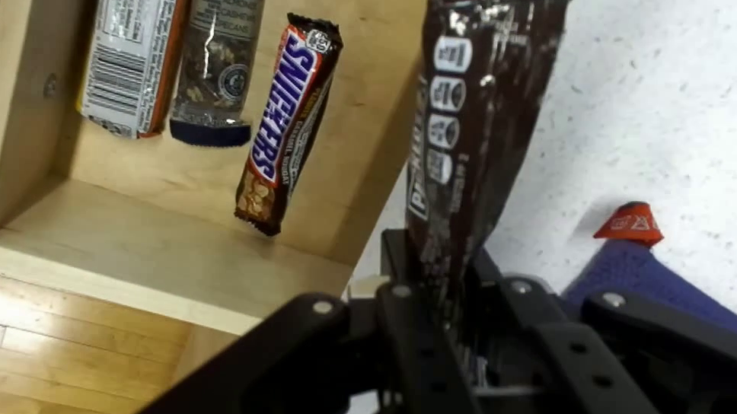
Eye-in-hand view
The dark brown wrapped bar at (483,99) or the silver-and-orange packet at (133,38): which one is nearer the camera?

dark brown wrapped bar

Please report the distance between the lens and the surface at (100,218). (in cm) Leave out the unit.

29.5

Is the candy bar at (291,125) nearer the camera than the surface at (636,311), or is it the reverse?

surface at (636,311)

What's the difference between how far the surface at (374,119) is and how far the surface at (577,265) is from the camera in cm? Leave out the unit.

12.3

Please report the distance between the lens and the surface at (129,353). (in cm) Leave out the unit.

118.7

